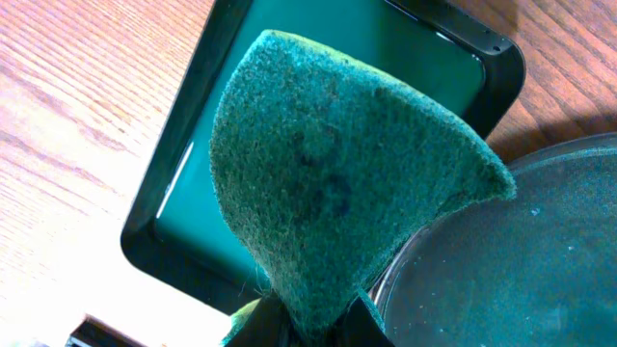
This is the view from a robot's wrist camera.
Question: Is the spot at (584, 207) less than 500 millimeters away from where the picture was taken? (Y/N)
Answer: Y

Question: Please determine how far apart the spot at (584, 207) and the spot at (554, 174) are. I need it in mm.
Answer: 38

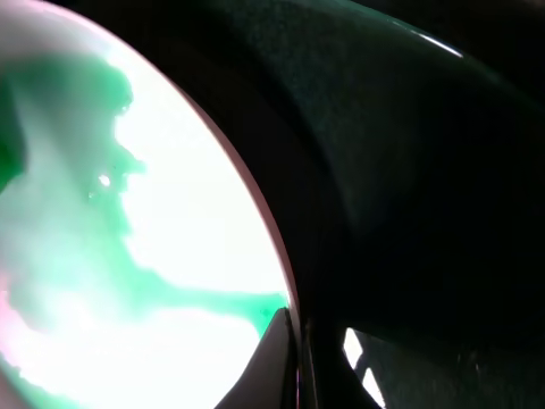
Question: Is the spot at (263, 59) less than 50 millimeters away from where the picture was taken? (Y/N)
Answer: N

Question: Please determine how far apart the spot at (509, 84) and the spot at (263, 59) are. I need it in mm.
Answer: 54

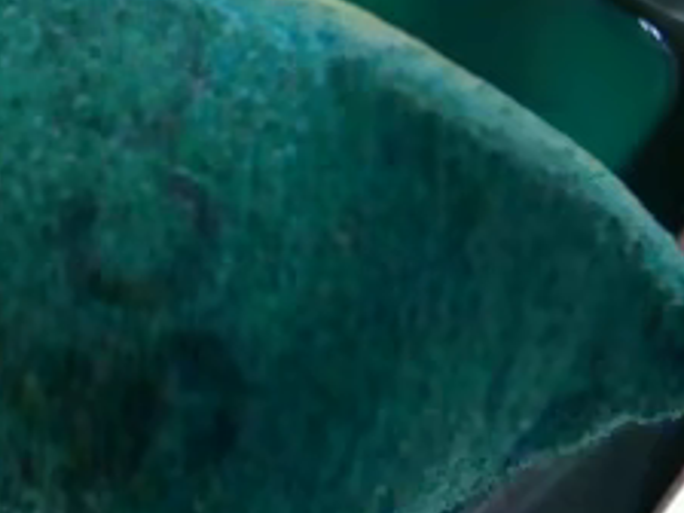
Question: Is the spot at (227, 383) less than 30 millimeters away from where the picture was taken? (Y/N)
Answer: N

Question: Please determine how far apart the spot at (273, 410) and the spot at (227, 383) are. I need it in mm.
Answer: 4

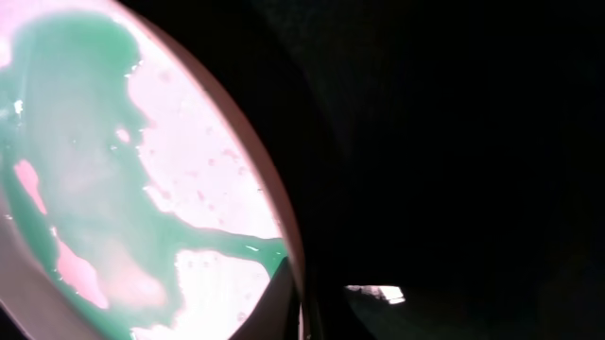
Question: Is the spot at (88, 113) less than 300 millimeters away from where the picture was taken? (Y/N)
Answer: Y

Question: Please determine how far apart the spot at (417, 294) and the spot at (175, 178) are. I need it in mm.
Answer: 90

